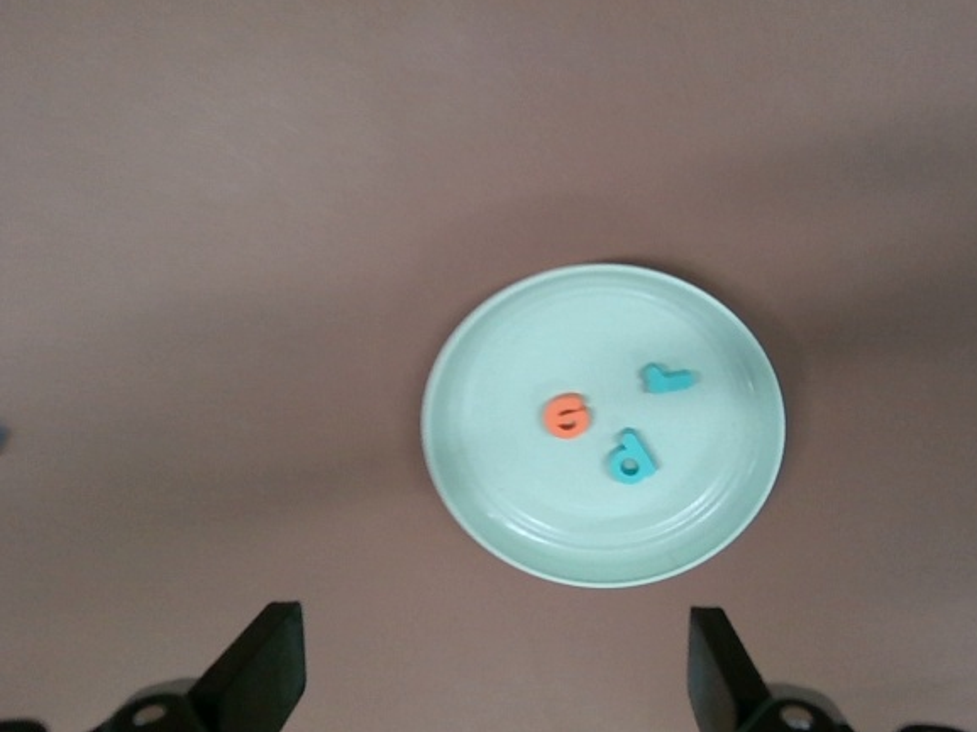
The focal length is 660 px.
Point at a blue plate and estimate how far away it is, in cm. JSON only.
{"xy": [603, 426], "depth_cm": 37.9}
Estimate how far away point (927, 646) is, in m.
0.42
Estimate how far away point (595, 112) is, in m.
0.32
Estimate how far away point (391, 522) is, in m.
0.42
